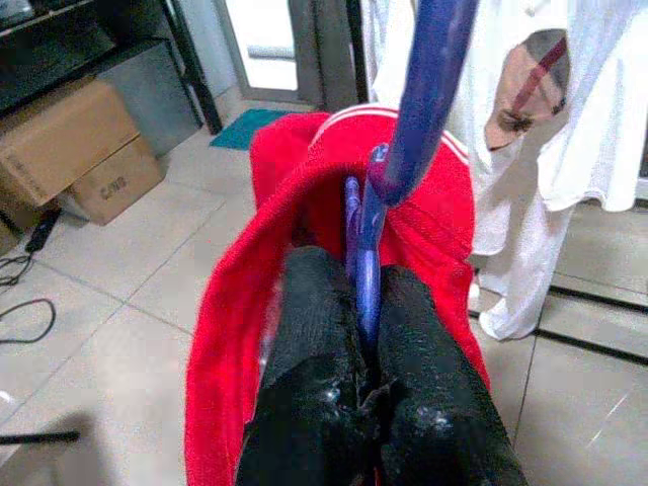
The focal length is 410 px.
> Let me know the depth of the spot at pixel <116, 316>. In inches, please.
46.9in.
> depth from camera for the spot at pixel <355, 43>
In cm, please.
69.8cm.
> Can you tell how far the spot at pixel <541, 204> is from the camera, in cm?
65.3cm.
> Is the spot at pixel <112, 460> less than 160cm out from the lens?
Yes.
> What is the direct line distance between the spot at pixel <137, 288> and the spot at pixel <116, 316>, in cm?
10.5cm.
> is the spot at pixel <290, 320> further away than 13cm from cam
No.
